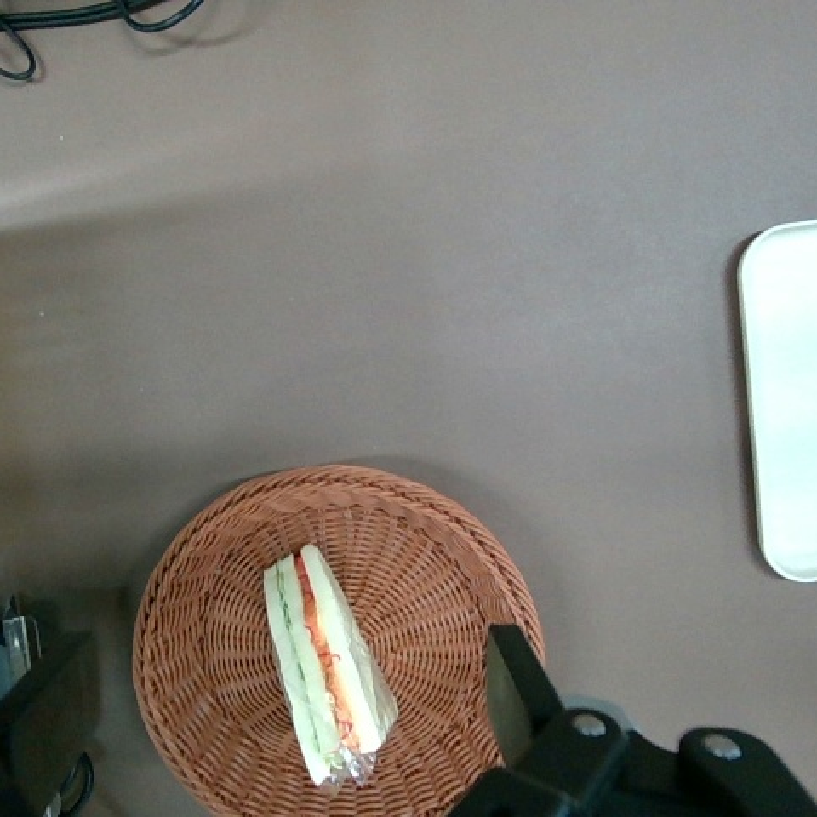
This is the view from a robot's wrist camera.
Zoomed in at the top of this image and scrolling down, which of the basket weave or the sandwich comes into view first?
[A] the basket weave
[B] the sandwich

A

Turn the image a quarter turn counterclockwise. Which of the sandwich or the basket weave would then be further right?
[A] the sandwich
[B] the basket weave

A

